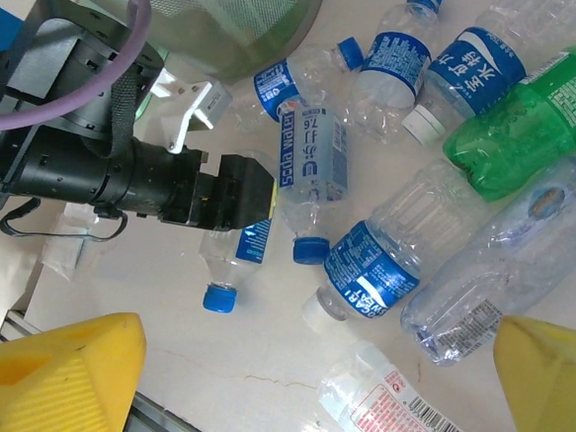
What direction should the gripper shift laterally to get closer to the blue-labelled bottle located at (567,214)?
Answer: Right.
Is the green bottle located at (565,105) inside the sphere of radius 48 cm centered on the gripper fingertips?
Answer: Yep.
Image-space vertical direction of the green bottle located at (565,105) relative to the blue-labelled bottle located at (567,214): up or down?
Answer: Up.
